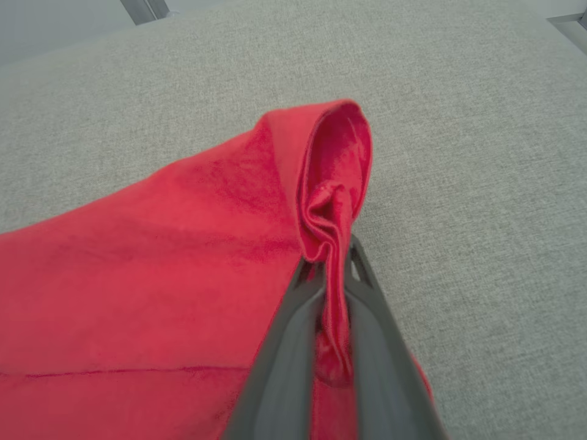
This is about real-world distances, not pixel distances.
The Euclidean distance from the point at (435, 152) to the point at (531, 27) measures 16.3 centimeters.
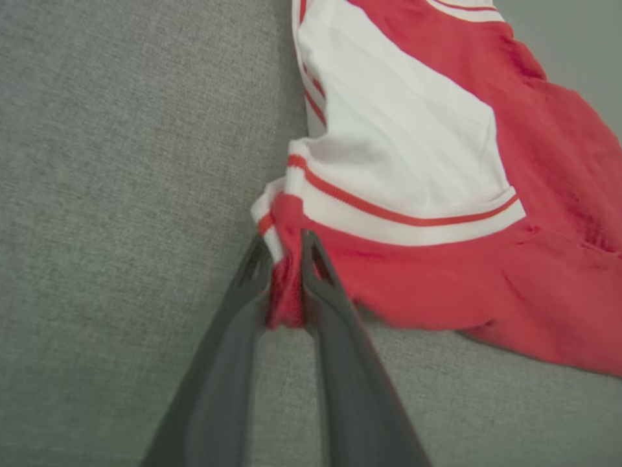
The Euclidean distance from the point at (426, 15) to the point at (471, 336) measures 17.8 centimeters.
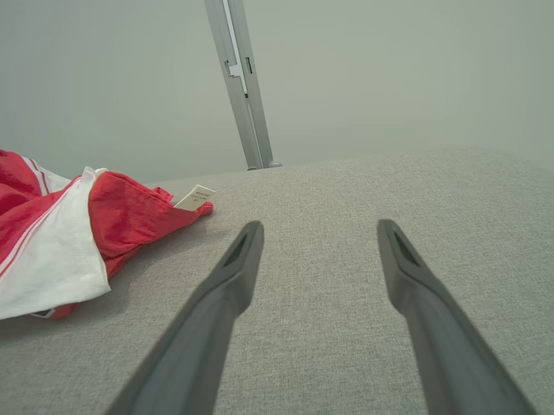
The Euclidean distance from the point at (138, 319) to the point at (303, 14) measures 58.4 centimeters.
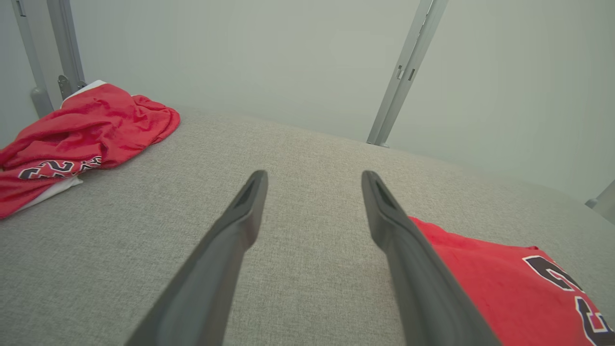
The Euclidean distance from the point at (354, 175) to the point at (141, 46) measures 65.5 centimeters.
